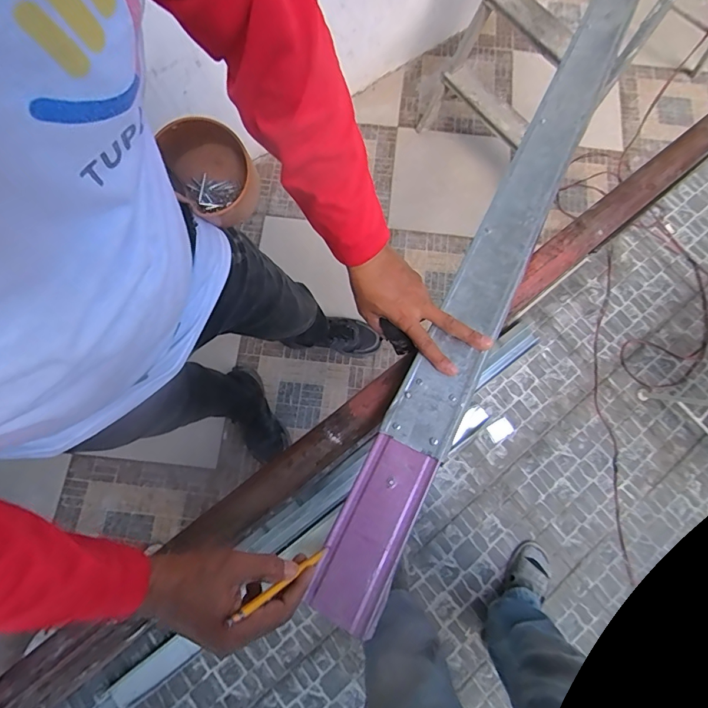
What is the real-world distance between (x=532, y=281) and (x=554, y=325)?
909 millimetres

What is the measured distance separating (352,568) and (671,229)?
1658 millimetres

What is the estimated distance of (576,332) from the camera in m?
1.39

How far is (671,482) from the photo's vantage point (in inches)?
49.34

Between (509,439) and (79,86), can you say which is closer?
(79,86)

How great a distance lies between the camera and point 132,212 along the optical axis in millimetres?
263

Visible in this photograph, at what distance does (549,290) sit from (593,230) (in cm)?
88.5

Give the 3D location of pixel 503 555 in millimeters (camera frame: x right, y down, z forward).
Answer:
(413, 550, 1212)

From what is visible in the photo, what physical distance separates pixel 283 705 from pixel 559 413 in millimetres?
1083

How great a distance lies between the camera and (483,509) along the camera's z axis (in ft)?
4.09

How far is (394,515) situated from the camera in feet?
1.50

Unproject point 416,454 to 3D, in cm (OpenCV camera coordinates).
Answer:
(6.9, 10.8, 47.9)

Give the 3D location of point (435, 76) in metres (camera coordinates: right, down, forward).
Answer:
(0.328, -1.107, 1.692)

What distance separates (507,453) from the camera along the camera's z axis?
1.28m

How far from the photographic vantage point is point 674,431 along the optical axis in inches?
50.68

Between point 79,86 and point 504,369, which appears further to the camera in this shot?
point 504,369

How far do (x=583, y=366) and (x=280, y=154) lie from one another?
126.4 centimetres

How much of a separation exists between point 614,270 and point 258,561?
1.52 m

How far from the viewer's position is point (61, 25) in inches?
6.50

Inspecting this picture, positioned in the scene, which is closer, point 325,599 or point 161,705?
point 325,599

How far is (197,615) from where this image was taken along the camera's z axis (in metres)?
0.36

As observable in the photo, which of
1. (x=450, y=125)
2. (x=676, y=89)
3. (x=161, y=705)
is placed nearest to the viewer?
(x=161, y=705)

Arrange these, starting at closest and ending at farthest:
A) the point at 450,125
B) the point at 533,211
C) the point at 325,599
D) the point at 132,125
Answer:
the point at 132,125
the point at 325,599
the point at 533,211
the point at 450,125
